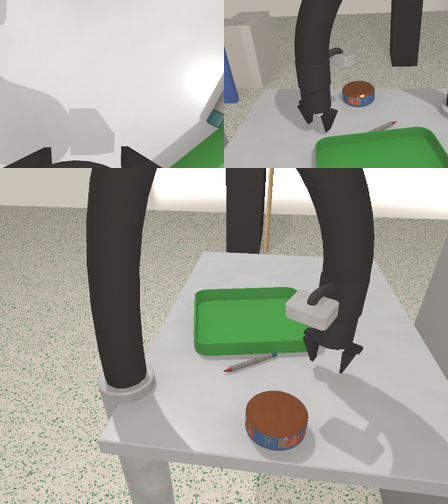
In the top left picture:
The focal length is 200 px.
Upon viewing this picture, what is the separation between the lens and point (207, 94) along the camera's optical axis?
14.7 centimetres

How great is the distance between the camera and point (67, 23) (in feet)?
0.433

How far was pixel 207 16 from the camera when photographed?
13.6cm

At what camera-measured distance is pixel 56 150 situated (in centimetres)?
14.9

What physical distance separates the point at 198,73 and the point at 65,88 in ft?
0.309

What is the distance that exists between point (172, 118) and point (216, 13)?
0.254ft

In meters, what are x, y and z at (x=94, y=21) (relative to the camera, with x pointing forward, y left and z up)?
(0.133, 0.011, 0.042)

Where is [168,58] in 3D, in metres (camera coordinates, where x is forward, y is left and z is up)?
(0.140, -0.039, 0.018)

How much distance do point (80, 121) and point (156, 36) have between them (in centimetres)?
8.0

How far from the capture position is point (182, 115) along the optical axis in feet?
0.487

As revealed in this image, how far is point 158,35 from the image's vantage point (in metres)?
0.136

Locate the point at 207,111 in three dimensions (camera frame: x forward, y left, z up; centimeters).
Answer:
(14.9, -7.0, -2.0)

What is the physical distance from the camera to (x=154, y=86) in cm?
14.3

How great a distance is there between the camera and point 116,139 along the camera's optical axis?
0.150 metres

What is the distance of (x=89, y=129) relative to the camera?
14.7 centimetres

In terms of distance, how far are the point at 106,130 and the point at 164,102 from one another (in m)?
0.047
